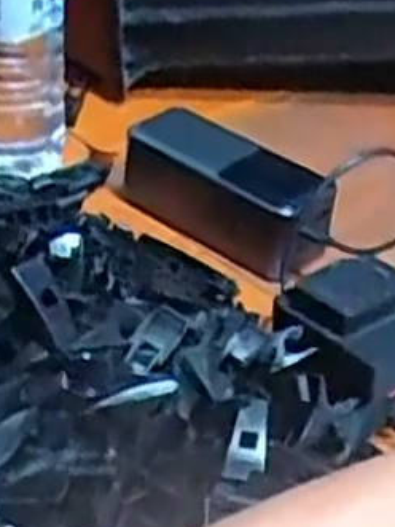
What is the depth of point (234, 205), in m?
0.589
